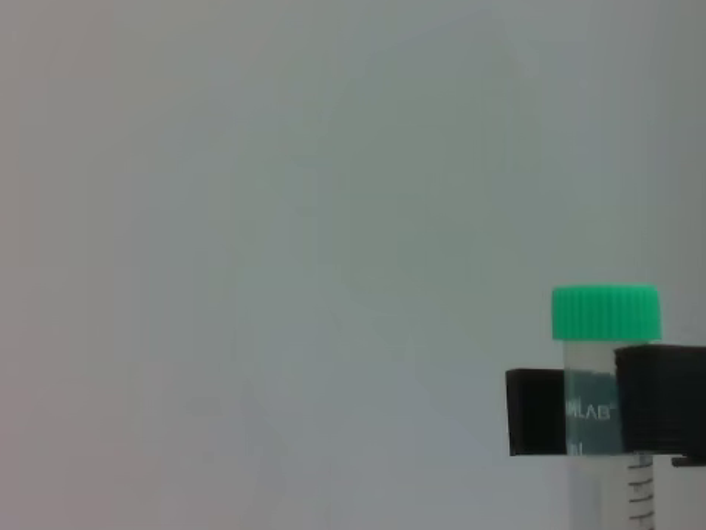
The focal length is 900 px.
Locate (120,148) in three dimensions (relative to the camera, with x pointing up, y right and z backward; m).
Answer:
(0.051, -0.100, -0.393)

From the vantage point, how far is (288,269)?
1.488 feet

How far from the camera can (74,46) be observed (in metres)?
0.383

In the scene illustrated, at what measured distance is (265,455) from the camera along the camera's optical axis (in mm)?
436

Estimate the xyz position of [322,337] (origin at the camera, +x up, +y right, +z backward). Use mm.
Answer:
(-38, -16, -467)

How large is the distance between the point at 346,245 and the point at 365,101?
84 millimetres

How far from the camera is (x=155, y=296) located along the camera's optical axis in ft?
1.314

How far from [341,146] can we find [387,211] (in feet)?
0.157

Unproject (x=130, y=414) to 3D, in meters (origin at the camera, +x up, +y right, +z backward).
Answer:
(-0.063, -0.094, -0.389)

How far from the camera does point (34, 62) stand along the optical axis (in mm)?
370

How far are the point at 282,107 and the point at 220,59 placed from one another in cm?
4.1

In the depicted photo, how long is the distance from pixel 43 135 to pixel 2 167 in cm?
2.2

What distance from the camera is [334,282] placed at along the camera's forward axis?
0.475 metres

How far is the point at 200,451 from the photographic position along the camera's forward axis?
411mm

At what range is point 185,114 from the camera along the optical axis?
0.417 metres

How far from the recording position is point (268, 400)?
439 millimetres

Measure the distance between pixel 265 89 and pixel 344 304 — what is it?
120 millimetres

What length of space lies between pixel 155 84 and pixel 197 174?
0.145ft
